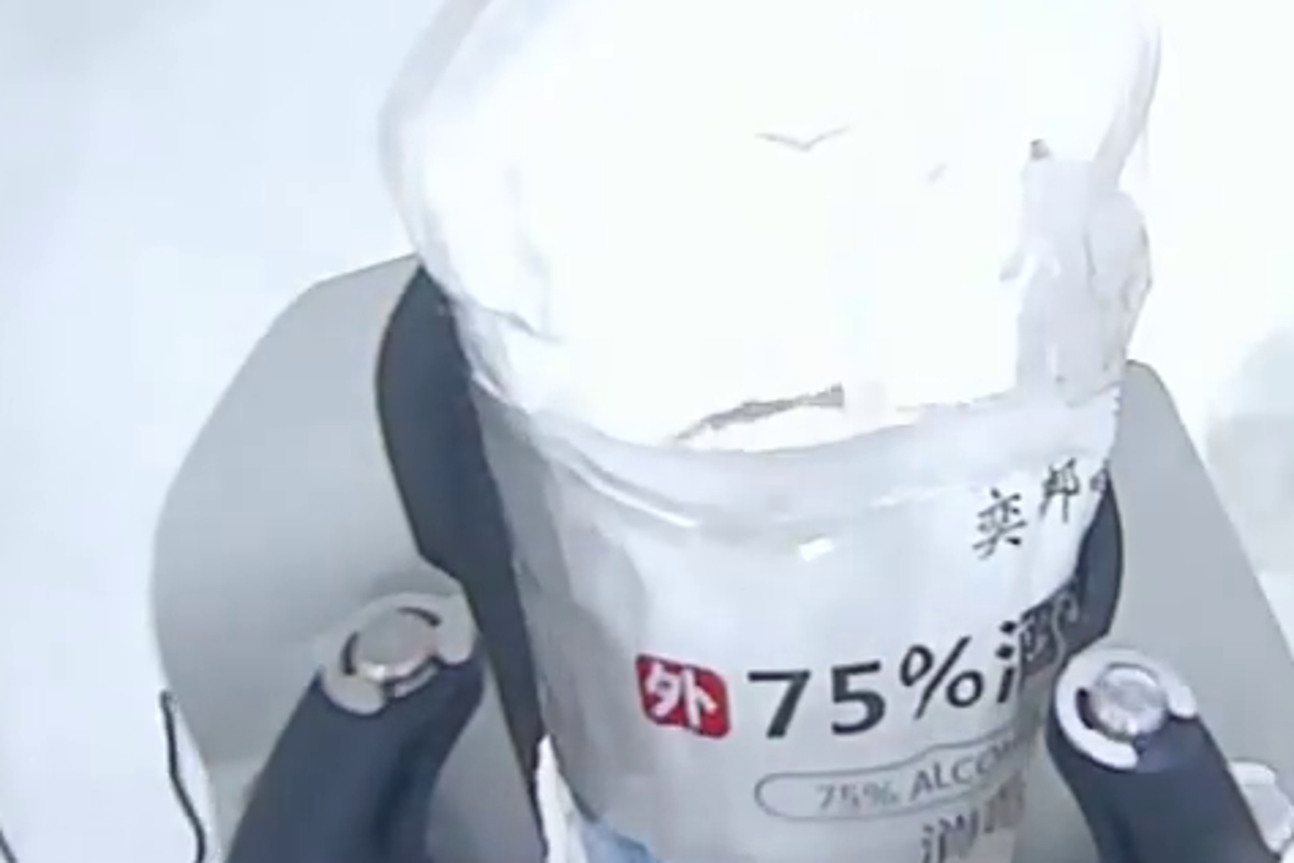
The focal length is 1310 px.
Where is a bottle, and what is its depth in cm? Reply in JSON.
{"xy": [764, 145], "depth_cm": 8.4}
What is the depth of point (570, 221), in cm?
8.8
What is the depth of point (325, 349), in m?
0.110
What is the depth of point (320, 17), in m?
1.224
